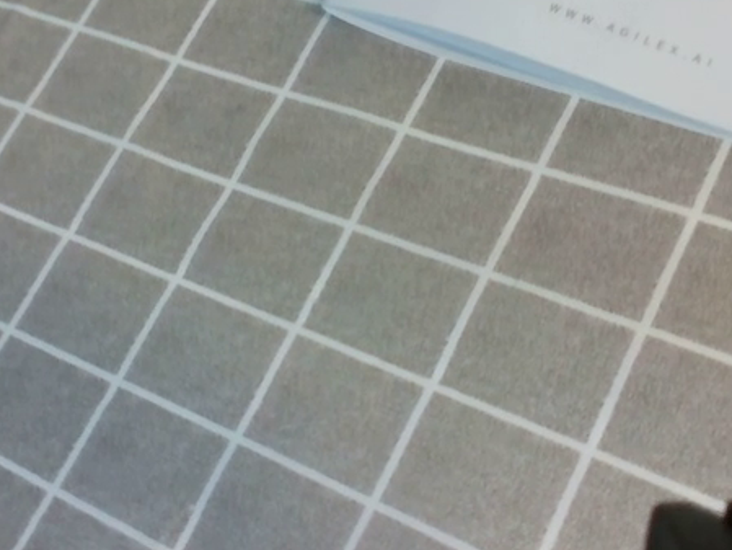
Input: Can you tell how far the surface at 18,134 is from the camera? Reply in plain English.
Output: From the lens, the surface at 18,134 is about 37.4 centimetres away.
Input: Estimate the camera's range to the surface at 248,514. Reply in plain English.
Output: The surface at 248,514 lies at roughly 29.9 centimetres from the camera.
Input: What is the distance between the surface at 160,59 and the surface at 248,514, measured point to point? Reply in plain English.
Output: Taking depth into account, the surface at 160,59 and the surface at 248,514 are 17.5 centimetres apart.
